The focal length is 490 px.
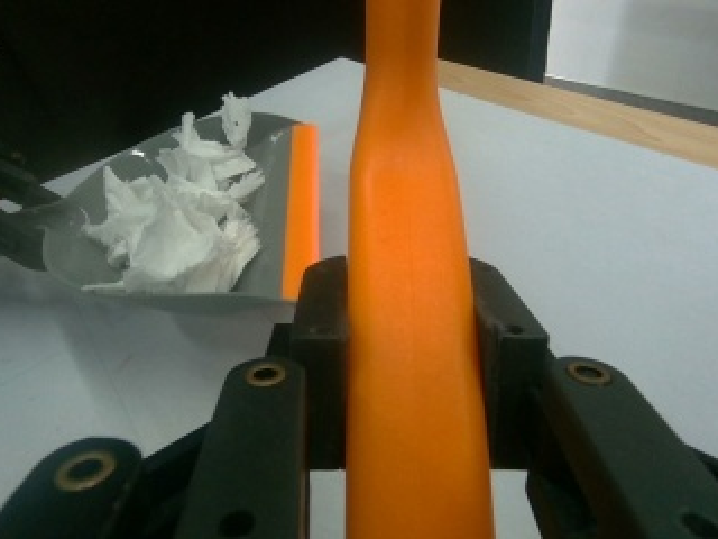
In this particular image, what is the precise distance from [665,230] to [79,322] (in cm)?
37.8

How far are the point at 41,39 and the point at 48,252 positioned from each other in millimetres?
907

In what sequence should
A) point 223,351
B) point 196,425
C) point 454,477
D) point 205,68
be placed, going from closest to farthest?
point 454,477 < point 196,425 < point 223,351 < point 205,68

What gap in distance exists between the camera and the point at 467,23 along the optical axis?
1108 mm

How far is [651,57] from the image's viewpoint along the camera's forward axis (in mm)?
1528

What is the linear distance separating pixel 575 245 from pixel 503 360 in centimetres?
25.8

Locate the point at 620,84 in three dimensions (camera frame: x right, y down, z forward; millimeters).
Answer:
(880, -624, 1642)

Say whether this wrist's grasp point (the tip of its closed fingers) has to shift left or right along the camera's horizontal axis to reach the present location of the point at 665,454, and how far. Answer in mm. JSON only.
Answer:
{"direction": "right", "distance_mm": 27}

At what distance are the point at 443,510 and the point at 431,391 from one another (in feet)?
0.056

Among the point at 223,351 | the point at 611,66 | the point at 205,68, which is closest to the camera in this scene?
the point at 223,351

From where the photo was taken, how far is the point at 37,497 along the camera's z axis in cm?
5.1

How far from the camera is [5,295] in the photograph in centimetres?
34.5

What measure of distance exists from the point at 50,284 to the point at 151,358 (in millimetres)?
126

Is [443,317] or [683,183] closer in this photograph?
[443,317]

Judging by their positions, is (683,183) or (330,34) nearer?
(683,183)

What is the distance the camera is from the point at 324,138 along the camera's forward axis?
458mm

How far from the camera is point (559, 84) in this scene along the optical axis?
1.780 metres

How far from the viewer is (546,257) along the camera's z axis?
301 millimetres

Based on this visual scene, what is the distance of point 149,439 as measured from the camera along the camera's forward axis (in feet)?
0.797

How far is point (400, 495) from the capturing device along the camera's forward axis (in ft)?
0.234

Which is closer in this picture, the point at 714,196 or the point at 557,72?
the point at 714,196

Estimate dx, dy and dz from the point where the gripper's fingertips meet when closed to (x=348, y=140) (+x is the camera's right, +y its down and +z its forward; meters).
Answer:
(-0.017, -0.125, 0.336)

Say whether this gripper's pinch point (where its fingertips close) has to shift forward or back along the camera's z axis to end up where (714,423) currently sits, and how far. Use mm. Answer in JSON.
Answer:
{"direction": "forward", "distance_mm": 99}

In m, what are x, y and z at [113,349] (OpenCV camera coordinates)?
(-0.149, 0.048, 0.292)

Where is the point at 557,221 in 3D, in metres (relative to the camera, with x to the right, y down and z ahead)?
(0.132, -0.032, 0.325)

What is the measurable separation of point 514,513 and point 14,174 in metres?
0.333

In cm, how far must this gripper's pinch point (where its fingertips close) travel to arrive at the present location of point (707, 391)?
19.4
